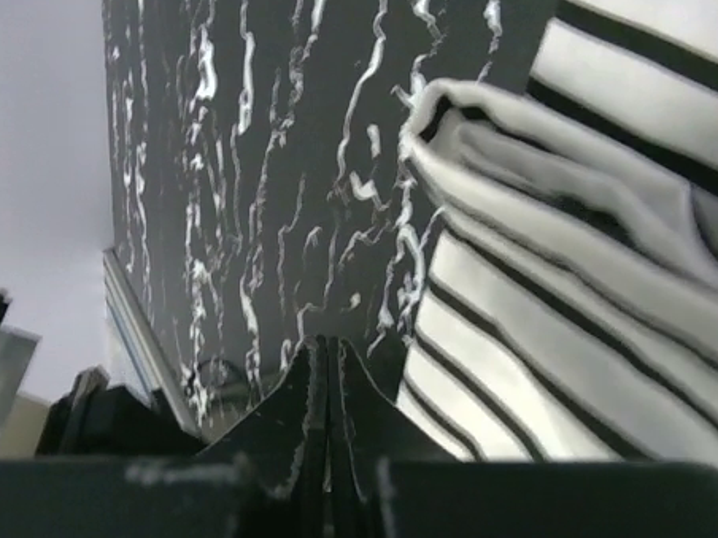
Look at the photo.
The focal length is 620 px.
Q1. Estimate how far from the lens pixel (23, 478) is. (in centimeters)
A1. around 3.3cm

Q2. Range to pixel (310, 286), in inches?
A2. around 11.4in

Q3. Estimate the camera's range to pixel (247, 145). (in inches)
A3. around 12.6in

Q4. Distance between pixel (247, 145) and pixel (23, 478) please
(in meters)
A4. around 0.300m

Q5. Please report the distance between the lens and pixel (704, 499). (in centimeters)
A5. around 3.3cm

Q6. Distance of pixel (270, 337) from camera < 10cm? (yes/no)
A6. no

